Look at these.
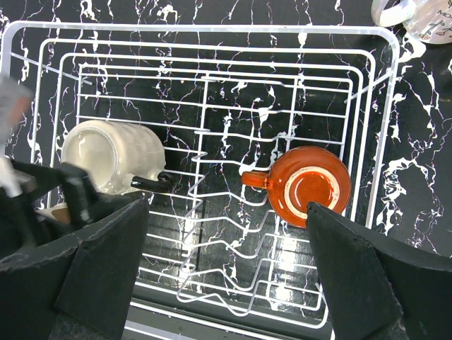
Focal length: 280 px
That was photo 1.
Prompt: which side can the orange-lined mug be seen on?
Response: right

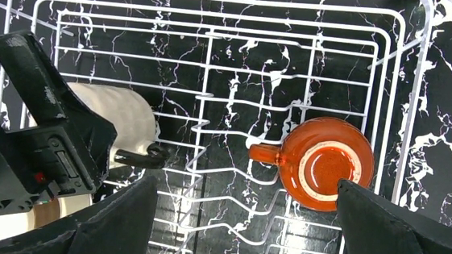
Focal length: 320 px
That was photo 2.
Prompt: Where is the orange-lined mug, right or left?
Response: right

